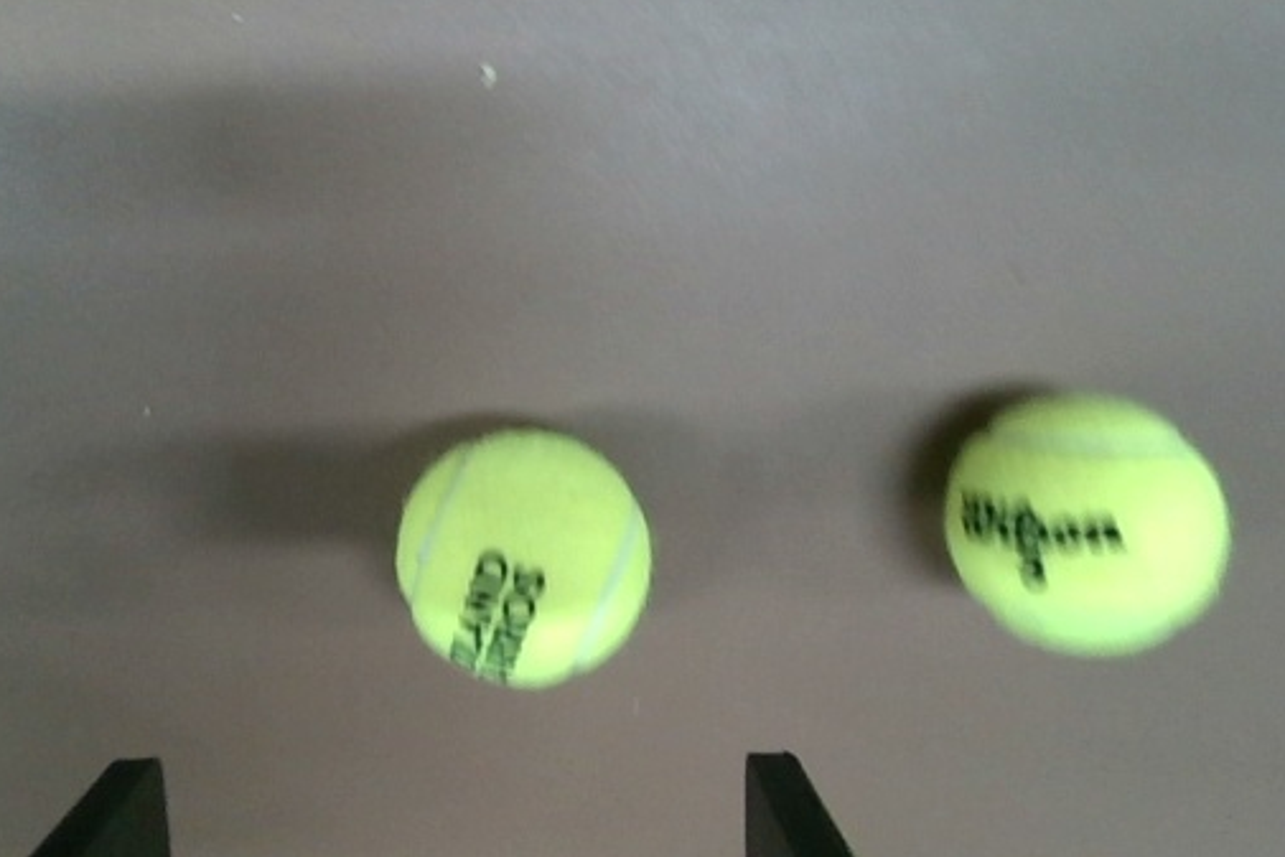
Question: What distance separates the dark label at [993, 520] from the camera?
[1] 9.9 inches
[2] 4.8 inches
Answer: 1

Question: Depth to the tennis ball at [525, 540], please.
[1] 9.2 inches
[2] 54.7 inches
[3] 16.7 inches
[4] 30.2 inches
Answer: 1

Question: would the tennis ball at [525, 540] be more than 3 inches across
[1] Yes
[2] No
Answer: 2

